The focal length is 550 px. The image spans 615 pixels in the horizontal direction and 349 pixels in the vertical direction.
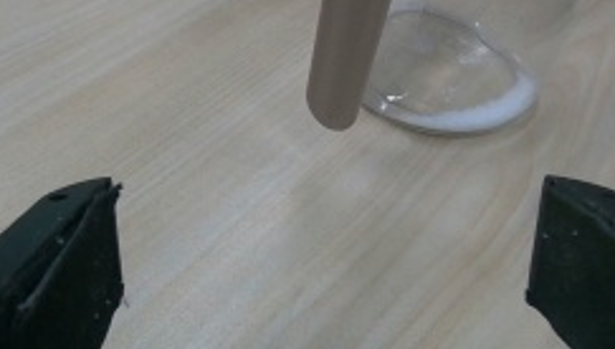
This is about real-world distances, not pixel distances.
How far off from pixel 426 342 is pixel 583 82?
13.9 cm

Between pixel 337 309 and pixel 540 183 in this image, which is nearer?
pixel 337 309

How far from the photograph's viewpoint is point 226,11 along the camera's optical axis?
0.764 feet

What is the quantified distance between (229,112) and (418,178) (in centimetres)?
7.0

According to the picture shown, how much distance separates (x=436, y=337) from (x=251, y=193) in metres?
0.07

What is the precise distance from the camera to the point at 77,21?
0.716ft

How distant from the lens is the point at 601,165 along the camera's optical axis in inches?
7.81

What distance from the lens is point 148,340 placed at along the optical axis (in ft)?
0.47

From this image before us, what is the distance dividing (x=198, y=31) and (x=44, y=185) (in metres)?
0.09

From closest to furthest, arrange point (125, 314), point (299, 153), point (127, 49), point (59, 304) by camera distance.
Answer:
point (59, 304)
point (125, 314)
point (299, 153)
point (127, 49)

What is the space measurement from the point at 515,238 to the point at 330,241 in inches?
2.30

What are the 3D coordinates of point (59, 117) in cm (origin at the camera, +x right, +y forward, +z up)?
(-8.5, 18.5, 2.0)

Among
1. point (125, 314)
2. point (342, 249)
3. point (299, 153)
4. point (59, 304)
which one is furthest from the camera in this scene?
point (299, 153)

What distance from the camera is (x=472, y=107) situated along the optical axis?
0.19 metres

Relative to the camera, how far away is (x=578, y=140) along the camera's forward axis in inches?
8.10

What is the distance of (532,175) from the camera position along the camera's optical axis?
19.2 cm

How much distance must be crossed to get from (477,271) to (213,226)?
8.0 cm

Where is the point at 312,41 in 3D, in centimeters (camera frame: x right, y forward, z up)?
(0.2, 22.6, 5.5)

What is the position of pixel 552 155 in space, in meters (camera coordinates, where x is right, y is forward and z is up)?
(0.087, 0.199, 0.007)

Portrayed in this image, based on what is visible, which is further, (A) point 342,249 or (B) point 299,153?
(B) point 299,153

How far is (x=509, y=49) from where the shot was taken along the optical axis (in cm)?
17.7

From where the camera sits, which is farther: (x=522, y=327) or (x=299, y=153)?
(x=299, y=153)

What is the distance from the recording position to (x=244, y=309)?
0.15 metres
